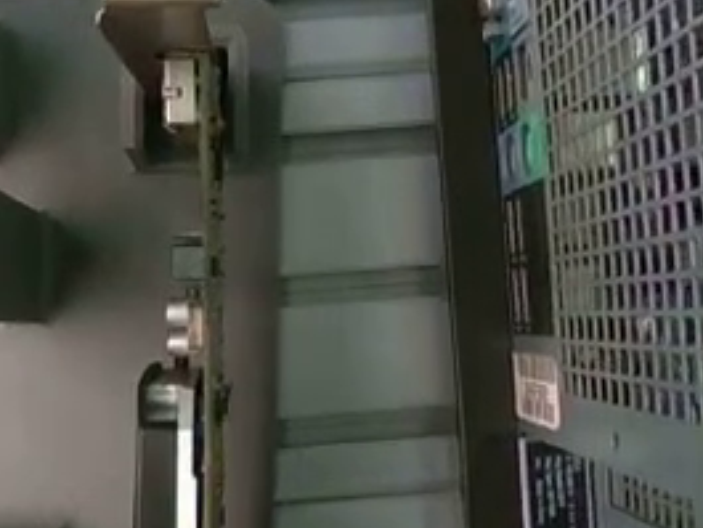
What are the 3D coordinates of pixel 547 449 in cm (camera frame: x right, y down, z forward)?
(5.2, 5.0, 28.1)

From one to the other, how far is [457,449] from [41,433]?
0.382ft

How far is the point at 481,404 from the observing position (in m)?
0.280

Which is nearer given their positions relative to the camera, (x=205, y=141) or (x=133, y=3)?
(x=133, y=3)

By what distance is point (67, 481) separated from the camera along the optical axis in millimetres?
280

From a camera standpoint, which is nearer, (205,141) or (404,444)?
(205,141)

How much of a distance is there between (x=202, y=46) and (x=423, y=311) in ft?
0.392

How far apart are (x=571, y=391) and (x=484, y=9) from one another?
10.4 cm

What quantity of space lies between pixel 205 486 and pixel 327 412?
8.7 cm

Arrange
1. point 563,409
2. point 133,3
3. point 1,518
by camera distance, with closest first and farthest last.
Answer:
point 133,3, point 563,409, point 1,518

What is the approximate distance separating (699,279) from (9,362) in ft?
0.614

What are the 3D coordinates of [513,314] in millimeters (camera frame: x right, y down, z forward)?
(42, 14, 280)

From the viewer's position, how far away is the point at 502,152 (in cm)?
28.0

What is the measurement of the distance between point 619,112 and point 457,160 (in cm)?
8.6

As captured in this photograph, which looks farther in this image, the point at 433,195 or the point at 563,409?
the point at 433,195

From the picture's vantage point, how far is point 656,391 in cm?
18.8

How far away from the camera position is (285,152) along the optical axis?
0.973 ft

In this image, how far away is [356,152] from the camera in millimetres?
298

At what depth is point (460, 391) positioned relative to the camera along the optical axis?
0.280 metres

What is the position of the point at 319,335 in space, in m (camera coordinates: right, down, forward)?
(-0.009, 0.020, 0.294)

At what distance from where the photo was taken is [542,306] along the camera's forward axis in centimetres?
25.3

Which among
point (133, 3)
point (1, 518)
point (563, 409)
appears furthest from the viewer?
point (1, 518)

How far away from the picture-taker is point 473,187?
11.10 inches
